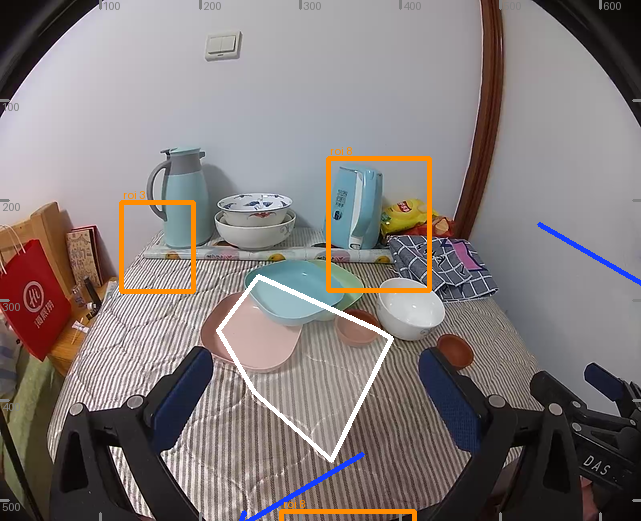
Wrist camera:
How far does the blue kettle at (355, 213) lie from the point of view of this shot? 54.4 centimeters.
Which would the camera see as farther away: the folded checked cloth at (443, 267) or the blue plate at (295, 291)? The folded checked cloth.
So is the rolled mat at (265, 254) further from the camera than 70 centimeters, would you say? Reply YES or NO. NO.
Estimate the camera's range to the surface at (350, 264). 56.7 centimeters.
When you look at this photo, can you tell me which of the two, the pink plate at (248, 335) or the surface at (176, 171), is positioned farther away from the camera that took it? The surface at (176, 171).
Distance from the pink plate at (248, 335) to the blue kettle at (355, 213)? 35.4 centimeters.
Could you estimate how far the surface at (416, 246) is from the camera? 54.8 centimeters.
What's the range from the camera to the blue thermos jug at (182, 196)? 47.8 centimeters.
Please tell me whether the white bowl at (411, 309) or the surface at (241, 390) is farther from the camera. The white bowl at (411, 309).
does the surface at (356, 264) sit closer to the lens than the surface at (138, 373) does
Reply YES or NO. NO.
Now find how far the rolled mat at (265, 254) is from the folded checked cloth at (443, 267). 41.5 centimeters.
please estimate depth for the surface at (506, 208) 56.4 centimeters.
